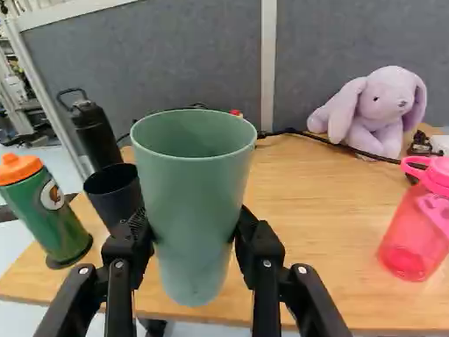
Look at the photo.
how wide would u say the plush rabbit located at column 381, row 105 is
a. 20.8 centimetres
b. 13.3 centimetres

a.

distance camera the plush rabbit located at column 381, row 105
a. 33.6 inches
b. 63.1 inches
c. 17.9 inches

c.

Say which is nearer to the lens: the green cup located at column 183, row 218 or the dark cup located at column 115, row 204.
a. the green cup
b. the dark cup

a.

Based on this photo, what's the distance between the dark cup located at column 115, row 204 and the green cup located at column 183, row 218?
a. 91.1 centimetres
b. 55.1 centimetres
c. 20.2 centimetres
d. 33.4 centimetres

c.

